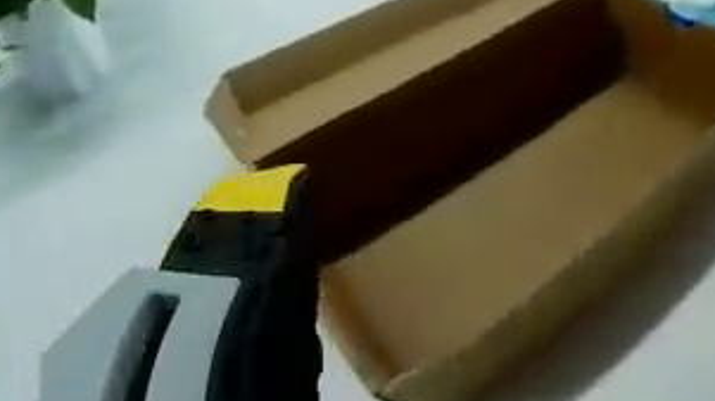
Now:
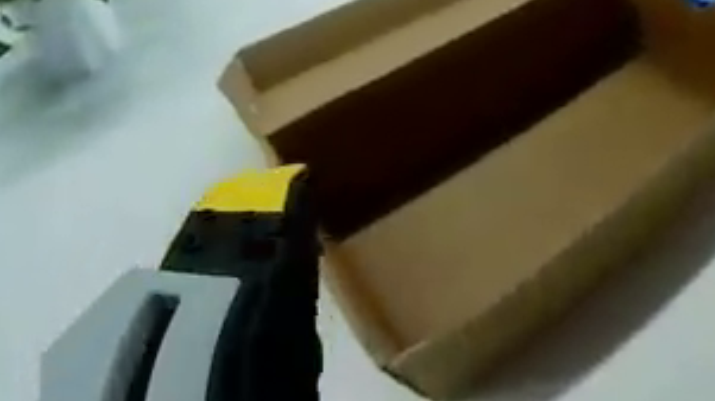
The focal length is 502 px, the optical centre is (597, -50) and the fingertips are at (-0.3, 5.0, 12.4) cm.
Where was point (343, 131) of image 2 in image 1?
[333, 154]
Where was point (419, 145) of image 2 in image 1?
[408, 168]
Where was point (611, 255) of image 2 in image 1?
[600, 281]
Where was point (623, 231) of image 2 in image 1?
[613, 257]
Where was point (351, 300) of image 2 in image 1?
[342, 326]
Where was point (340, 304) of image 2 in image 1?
[332, 330]
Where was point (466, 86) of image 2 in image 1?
[454, 109]
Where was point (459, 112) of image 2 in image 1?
[447, 135]
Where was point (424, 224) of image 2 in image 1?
[412, 249]
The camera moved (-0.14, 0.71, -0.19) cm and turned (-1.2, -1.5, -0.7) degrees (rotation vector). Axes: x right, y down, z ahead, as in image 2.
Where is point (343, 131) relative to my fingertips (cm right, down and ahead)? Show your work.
Same point in image 1: (333, 154)
Lens distortion: too large to triangulate
Depth by eye ≈ 25.6 cm
Right of the camera ≈ -15.1 cm
Down from the camera ≈ 10.8 cm
From the fingertips = (right, down, depth) - fingertips = (-15.1, 10.8, 25.6) - (-0.3, 5.0, 12.4) = (-14.8, 5.8, 13.2) cm
Between the fingers? no
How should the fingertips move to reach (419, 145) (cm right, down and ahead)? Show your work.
Same point in image 1: (408, 168)
Lens distortion: too large to triangulate
Depth by eye ≈ 29.9 cm
Right of the camera ≈ -11.8 cm
Down from the camera ≈ 12.9 cm
From the fingertips = (right, down, depth) - fingertips = (-11.8, 12.9, 29.9) - (-0.3, 5.0, 12.4) = (-11.5, 7.9, 17.5) cm
Between the fingers? no
